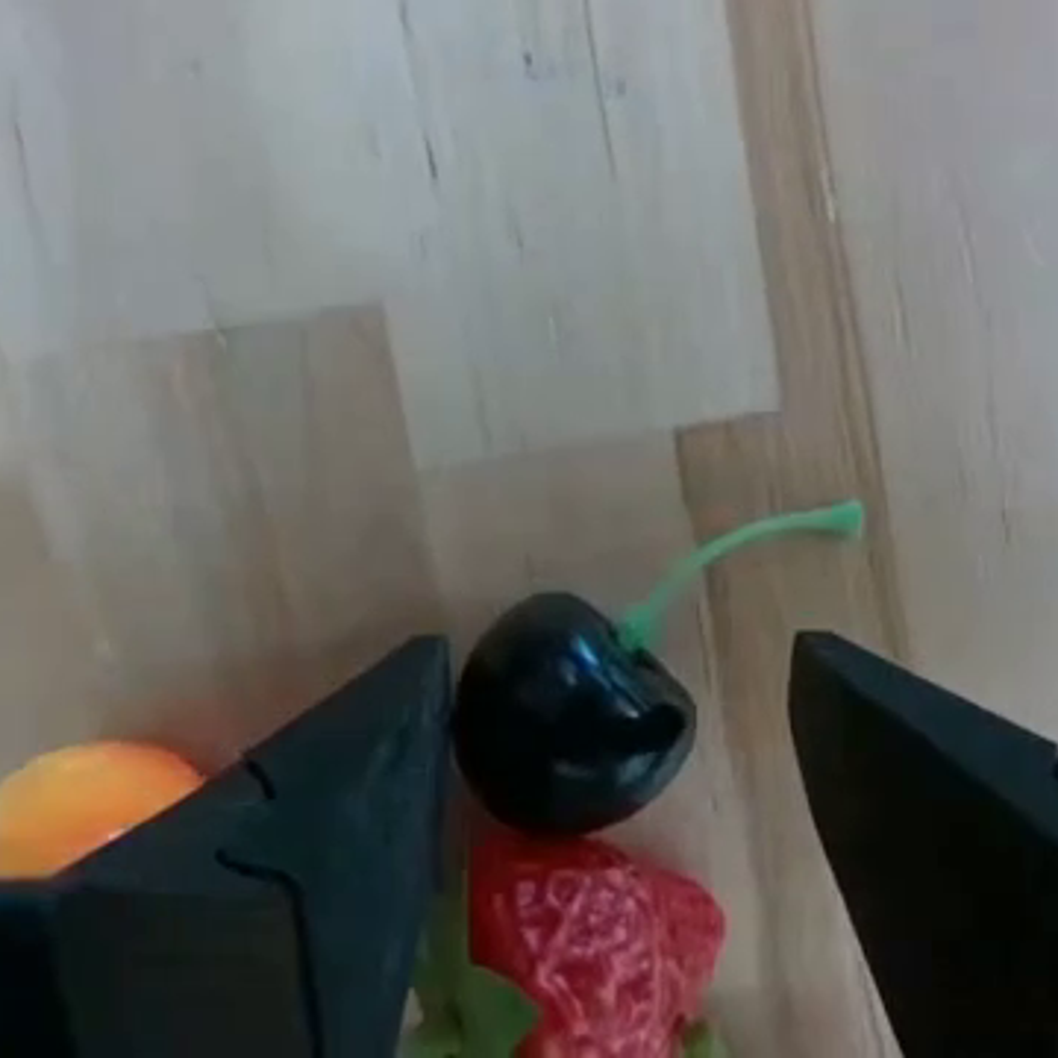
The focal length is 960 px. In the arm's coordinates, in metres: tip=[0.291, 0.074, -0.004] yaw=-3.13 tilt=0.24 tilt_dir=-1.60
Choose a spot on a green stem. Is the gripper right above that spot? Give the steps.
Green stem: pixel (736, 542)
Where the gripper would land: (644, 691)
Offset right in the image ≈ 0.012 m
Offset up in the image ≈ 0.016 m
Image right, in the arm's axes = (cos(yaw), sin(yaw)) = (cos(-3.13), sin(-3.13)) = (-1.000, -0.012)
Image up, in the arm's axes = (-sin(yaw), cos(yaw)) = (0.012, -1.000)
Move = offset right · image right + offset up · image up = 0.012 · (-1.000, -0.012) + 0.016 · (0.012, -1.000) = (-0.012, -0.016) m
Target = tip + move = (0.291, 0.074) + (-0.012, -0.016) = (0.279, 0.058) m
Length of the move = √((-0.012)² + (-0.016)²) = 0.02000 m
Lined up (within 0.02 m)? 0.02000 ≥ 0.02, so no
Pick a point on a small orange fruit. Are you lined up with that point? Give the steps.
Small orange fruit: pixel (83, 800)
Where the gripper would land: (644, 691)
Offset right in the image ≈ -0.060 m
Offset up in the image ≈ -0.009 m
Image right, in the arm's axes = (cos(yaw), sin(yaw)) = (cos(-3.13), sin(-3.13)) = (-1.000, -0.012)
Image up, in the arm's axes = (-sin(yaw), cos(yaw)) = (0.012, -1.000)
Move = offset right · image right + offset up · image up = -0.060 · (-1.000, -0.012) + (-0.009) · (0.012, -1.000) = (0.060, 0.010) m
Target = tip + move = (0.291, 0.074) + (0.060, 0.010) = (0.351, 0.084) m
Length of the move = √(0.060² + 0.010²) = 0.061 m
Lined up (within 0.02 m)? 0.061 ≥ 0.02, so no
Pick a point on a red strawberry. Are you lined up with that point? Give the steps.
Red strawberry: pixel (601, 912)
Where the gripper would land: (644, 691)
Offset right in the image ≈ -0.005 m
Offset up in the image ≈ -0.022 m
Image right, in the arm's axes = (cos(yaw), sin(yaw)) = (cos(-3.13), sin(-3.13)) = (-1.000, -0.012)
Image up, in the arm's axes = (-sin(yaw), cos(yaw)) = (0.012, -1.000)
Move = offset right · image right + offset up · image up = -0.005 · (-1.000, -0.012) + (-0.022) · (0.012, -1.000) = (0.005, 0.022) m
Target = tip + move = (0.291, 0.074) + (0.005, 0.022) = (0.296, 0.096) m
Length of the move = √(0.005² + 0.022²) = 0.023 m
Lined up (within 0.02 m)? 0.023 ≥ 0.02, so no
